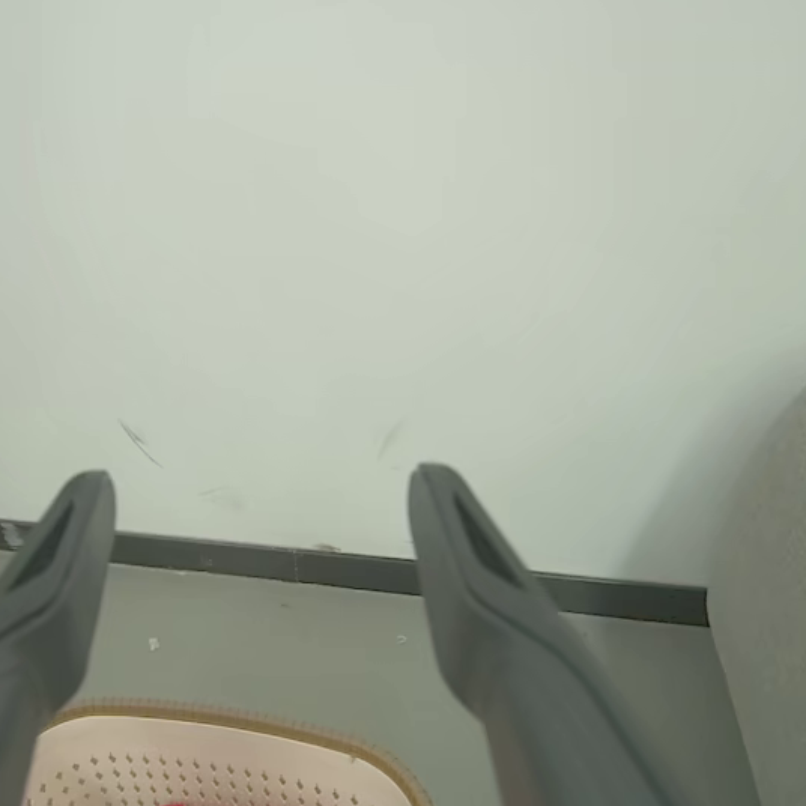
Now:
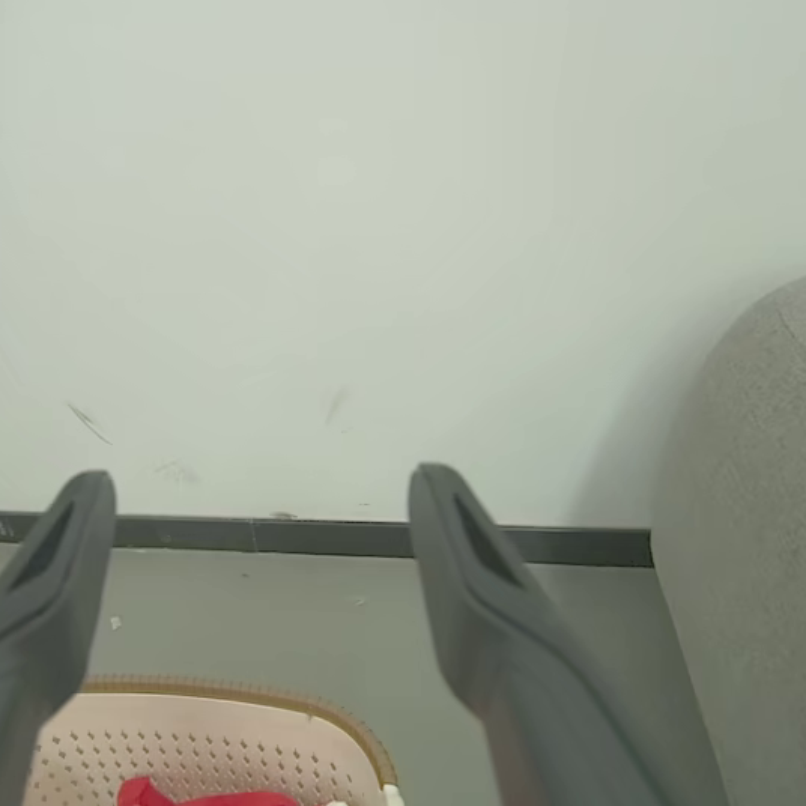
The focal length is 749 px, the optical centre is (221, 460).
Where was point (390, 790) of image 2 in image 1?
out of view
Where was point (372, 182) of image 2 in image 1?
[442, 225]
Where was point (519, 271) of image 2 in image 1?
[586, 320]
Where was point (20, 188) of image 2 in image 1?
[91, 212]
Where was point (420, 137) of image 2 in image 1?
[494, 183]
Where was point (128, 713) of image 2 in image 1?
[164, 739]
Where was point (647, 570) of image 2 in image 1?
[702, 629]
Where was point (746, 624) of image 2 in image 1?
out of view
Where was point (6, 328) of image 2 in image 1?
[66, 346]
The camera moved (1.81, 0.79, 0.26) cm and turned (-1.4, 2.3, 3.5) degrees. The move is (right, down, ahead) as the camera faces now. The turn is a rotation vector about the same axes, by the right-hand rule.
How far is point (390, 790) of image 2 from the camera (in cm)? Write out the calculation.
In image 1: out of view, so can't triangulate
Depth by eye ≈ 40.5 cm
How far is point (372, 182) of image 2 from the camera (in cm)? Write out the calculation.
In image 1: (442, 225)
Lens distortion: small
With the camera's turn undone = (442, 225) rotated by (1.4, -2.3, -3.5) degrees = (396, 195)
Shift in x = 396 - 372 = 24 px
Pixels from centre = 396 - 221 = 175 px
Depth = (focal length * move right - pixels from centre * move ahead) / shift = (749 * 1.81 - 175 * 0.26) / 24 = (1355.69 - 45.5) / 24 = 1310.19 / 24 = 54.6 cm
